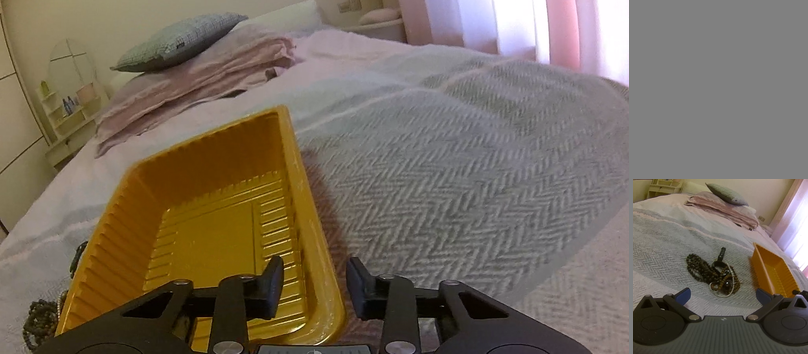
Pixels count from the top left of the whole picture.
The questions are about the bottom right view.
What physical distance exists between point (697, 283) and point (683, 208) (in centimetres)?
66.5

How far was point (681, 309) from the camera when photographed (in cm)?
7.0

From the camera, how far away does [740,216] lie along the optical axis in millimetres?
874

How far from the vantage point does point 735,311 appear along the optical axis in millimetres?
201

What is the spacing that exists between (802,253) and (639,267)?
171.9 cm

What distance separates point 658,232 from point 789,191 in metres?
2.57

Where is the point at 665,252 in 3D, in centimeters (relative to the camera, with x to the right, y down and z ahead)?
(-14.7, -3.7, 23.7)

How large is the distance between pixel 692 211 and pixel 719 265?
53.2 centimetres

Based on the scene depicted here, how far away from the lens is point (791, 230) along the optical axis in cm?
138.4

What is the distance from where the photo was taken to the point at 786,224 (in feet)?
4.90

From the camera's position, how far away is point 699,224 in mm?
482

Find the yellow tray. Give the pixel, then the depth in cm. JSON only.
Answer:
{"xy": [773, 272], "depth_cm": 43.4}

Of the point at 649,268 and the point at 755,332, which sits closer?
the point at 755,332

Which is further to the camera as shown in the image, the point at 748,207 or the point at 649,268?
the point at 748,207

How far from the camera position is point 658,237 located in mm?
274

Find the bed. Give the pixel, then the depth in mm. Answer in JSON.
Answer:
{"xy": [652, 246], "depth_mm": 223}

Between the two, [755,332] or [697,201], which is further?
[697,201]

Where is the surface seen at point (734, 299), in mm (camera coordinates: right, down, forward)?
(36, 83, 242)

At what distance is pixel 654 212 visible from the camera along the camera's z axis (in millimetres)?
396
